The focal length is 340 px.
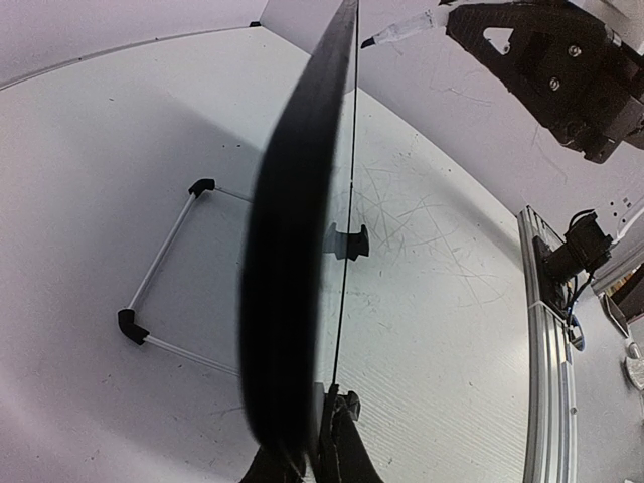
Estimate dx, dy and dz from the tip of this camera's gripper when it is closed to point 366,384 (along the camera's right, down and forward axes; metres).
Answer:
(0.042, 0.067, 0.160)

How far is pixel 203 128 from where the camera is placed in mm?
359

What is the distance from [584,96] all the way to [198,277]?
0.905 feet

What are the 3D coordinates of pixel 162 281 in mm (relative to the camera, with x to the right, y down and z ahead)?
(-110, 33, 231)

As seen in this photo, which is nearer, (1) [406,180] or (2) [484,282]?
(2) [484,282]

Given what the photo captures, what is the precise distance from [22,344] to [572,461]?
0.559 meters

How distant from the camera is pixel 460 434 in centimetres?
25.9

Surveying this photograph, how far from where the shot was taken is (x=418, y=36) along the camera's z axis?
0.584m

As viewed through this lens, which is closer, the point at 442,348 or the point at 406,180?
the point at 442,348

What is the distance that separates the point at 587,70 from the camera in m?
0.120

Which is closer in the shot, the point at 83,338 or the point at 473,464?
the point at 83,338

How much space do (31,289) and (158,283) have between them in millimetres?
95

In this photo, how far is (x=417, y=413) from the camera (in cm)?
25.5

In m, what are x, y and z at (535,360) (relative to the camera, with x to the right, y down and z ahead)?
(0.299, 0.169, 0.374)

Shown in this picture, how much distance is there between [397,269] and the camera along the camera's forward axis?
14.13 inches

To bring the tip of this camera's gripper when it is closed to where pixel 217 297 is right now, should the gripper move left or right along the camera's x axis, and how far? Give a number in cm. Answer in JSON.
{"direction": "left", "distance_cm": 7.1}

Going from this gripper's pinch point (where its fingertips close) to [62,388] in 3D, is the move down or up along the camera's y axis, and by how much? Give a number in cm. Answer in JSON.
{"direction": "down", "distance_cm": 4.0}

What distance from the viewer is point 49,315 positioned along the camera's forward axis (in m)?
0.173

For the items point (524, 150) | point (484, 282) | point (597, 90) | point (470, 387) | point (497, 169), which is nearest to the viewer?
point (597, 90)

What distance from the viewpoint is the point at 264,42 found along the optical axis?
1.974 feet

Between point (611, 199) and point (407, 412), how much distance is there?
0.695m

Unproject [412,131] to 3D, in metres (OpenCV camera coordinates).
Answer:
(0.197, -0.208, 0.645)

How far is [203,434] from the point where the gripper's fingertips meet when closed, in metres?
0.130

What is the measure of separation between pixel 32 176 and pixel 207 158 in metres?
0.174

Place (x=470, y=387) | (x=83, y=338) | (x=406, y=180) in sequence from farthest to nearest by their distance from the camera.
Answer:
(x=406, y=180) > (x=470, y=387) > (x=83, y=338)

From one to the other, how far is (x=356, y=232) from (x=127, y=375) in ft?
0.849

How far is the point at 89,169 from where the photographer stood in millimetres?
254
